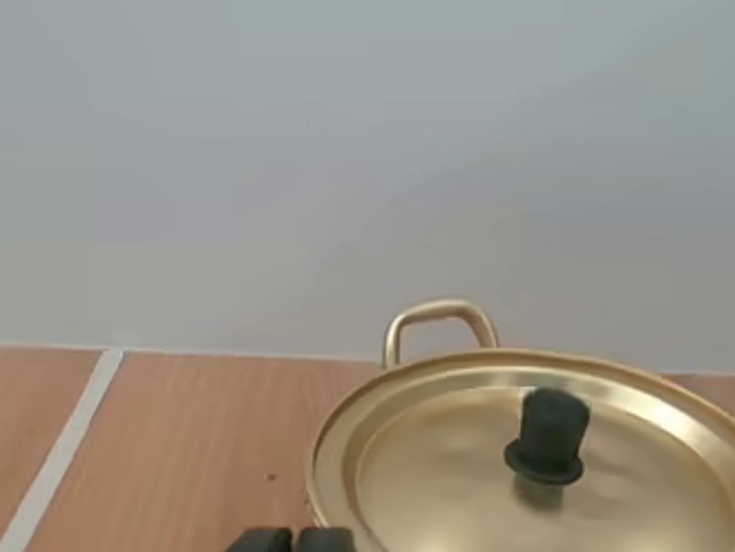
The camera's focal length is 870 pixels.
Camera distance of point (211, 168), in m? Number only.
0.466
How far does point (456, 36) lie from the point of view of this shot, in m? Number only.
0.433
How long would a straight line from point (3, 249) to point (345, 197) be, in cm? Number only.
19.3
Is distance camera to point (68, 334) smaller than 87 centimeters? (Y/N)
Y.
